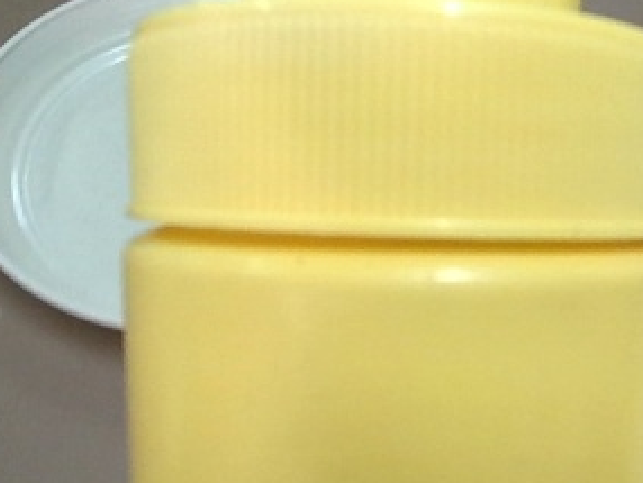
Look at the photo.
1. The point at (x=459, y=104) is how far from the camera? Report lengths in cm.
7.2 centimeters
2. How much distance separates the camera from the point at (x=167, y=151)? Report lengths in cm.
8.3 centimeters
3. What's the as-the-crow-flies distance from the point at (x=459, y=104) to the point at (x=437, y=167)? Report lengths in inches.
0.2 inches
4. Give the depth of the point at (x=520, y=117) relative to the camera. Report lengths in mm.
73 millimeters
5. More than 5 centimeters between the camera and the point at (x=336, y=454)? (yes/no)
yes
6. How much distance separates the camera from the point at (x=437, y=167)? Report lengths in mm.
72 millimeters
